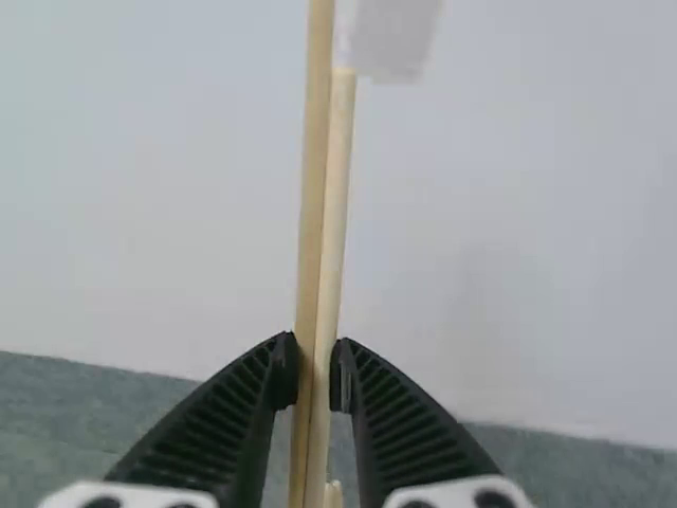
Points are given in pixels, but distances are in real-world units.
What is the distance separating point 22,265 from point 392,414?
0.504 m

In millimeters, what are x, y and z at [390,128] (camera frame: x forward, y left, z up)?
(373, -33, 98)

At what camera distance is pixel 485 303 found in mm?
441

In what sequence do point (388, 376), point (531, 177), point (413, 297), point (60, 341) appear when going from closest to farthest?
point (388, 376) → point (531, 177) → point (413, 297) → point (60, 341)

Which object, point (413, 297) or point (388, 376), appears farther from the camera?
point (413, 297)

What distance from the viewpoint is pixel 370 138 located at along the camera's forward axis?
37.8cm

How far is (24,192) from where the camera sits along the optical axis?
435 mm

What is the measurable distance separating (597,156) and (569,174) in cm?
2.3

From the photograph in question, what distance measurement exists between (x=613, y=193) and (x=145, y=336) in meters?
0.458

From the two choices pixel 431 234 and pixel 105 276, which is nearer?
pixel 431 234

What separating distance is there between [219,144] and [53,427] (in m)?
0.308

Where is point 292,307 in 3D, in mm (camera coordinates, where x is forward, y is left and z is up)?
(466, 55, -52)

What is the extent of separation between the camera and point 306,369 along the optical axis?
0.133 meters

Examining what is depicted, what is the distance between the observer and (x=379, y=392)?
10.2 cm

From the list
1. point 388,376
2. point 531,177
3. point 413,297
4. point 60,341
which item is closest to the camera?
point 388,376

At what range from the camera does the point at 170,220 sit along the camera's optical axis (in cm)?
43.4

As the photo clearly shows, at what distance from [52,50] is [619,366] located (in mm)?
566

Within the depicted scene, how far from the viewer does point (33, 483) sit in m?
0.394

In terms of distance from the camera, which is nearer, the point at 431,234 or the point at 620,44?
the point at 620,44

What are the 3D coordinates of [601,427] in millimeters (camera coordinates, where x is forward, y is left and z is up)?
(497, -263, -179)

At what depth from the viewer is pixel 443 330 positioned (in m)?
0.460

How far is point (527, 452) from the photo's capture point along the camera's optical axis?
47.9 cm

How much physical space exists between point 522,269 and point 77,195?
402 millimetres
